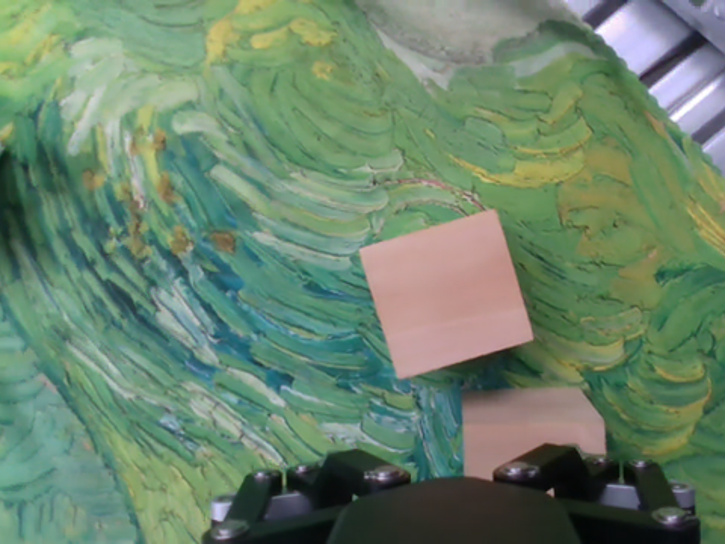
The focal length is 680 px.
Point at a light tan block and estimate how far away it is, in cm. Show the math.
Position in the image: (440, 274)
Edge pixels: (377, 315), (513, 274)
Apparent size = sqrt((513 - 377)^2 + (315 - 274)^2) = 142 px
Actual size ≈ 5.9 cm
Distance from the camera = focal length * actual size / apparent size = 680 * 5.9 / 142 = 28.3 cm
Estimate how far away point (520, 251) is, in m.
0.343
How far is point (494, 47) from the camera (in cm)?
32.8
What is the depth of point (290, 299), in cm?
34.1
